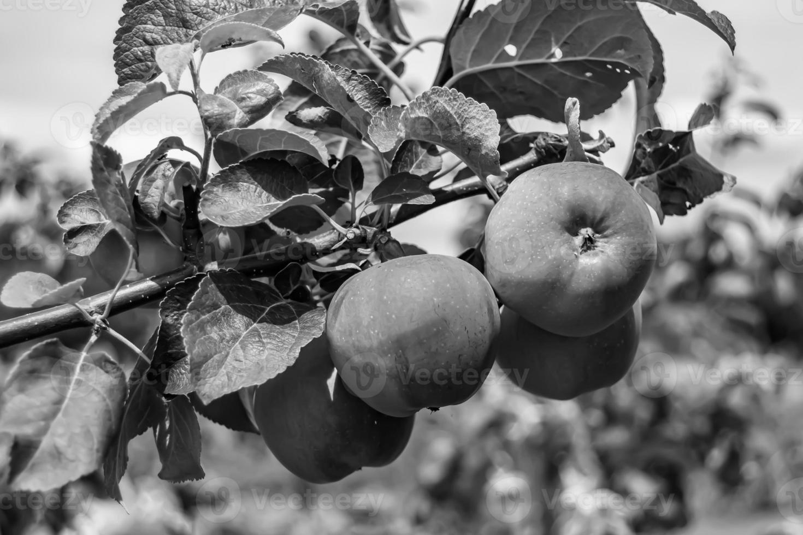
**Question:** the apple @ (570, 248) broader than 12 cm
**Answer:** Nope

